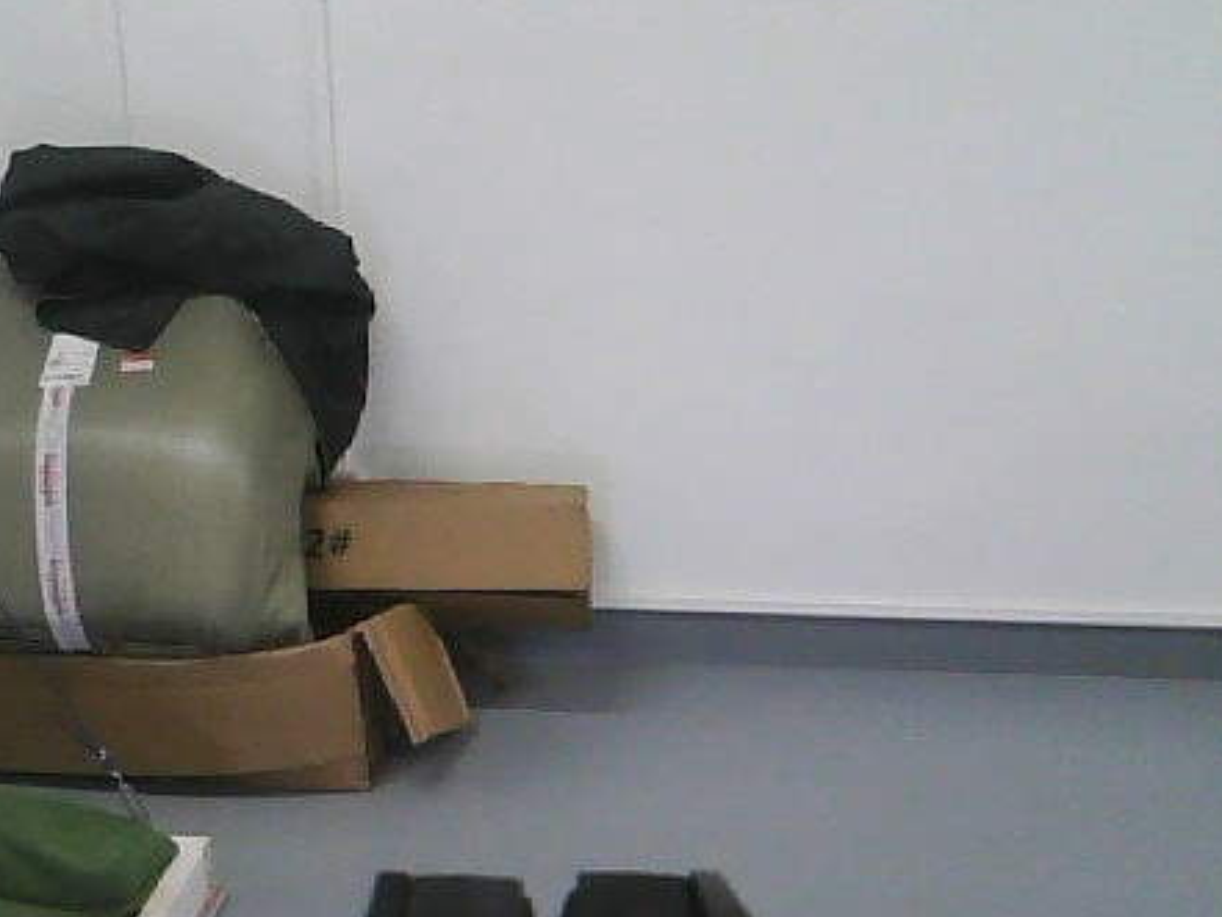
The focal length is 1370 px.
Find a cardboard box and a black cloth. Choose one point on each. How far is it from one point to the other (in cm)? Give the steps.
Cardboard box: at (306, 716), depth: about 195.8 cm
Black cloth: at (120, 231), depth: about 200.3 cm
Gap in the image plane: about 75.5 cm
Depth gap = 200.3 - 195.8 = 4.5 cm
Total distance = sqrt(gap in the image plane^2 + depth gap^2) = sqrt(75.5^2 + 4.5^2) = 75.6 cm
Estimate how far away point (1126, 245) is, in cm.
219.0
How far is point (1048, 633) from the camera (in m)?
2.417
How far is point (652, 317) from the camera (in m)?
2.289
